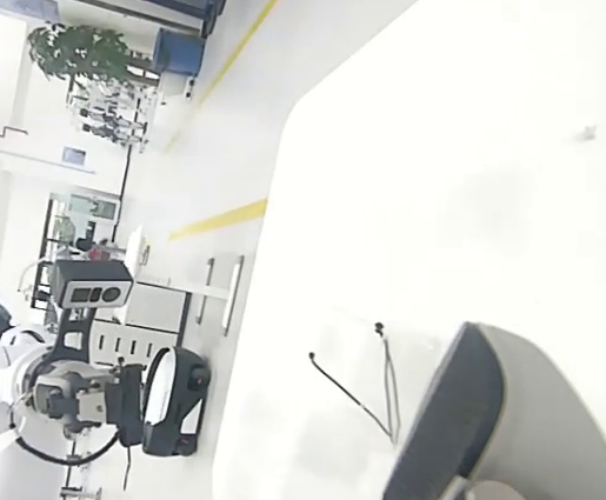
### Can you estimate how far the surface at [445, 453] is from the surface at [262, 44]?
1) 6.361 m
2) 15.977 m
3) 4.013 m
4) 10.081 m
3)

### Measured from the camera, is the surface at [445, 453] farther than the surface at [177, 225]?
1) No
2) Yes
1)

### i need the depth for the surface at [427, 146]
1) 0.493 m
2) 0.265 m
1)

### What's the distance from my viewpoint to the surface at [262, 44]?
1) 3.829 m
2) 7.649 m
1)

### Distance, the surface at [177, 225] to the surface at [427, 146]?
1) 10.082 m
2) 1.017 m
3) 4.693 m
4) 2.185 m
3)

### Between the surface at [210, 421] and the surface at [525, 195], how far is it?
1) 2.936 m
2) 13.060 m
3) 6.192 m
4) 1.392 m
1)

